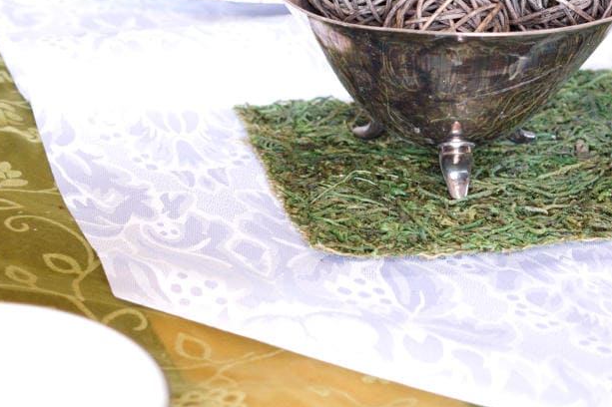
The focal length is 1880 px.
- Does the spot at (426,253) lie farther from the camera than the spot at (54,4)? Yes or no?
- No.
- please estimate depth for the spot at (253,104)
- 820 mm.
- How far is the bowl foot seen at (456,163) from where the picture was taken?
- 738 mm.
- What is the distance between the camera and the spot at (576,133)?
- 783 mm.
